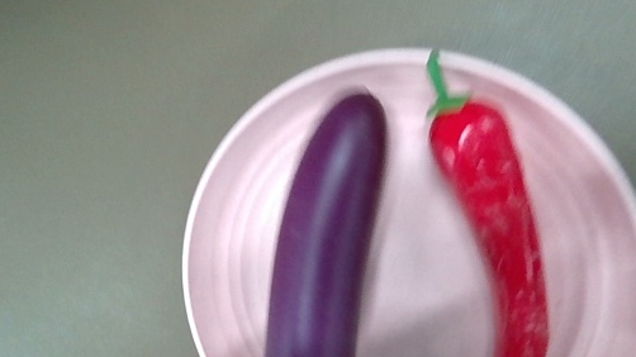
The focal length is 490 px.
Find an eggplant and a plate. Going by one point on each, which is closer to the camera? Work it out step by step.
Eggplant: pixel (331, 208), depth ≈ 18.9 cm
Plate: pixel (426, 319), depth ≈ 22.2 cm
Comparison: 18.9 < 22.2
Answer: eggplant
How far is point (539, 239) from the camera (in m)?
0.202
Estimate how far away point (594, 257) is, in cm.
19.4
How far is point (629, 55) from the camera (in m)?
0.194
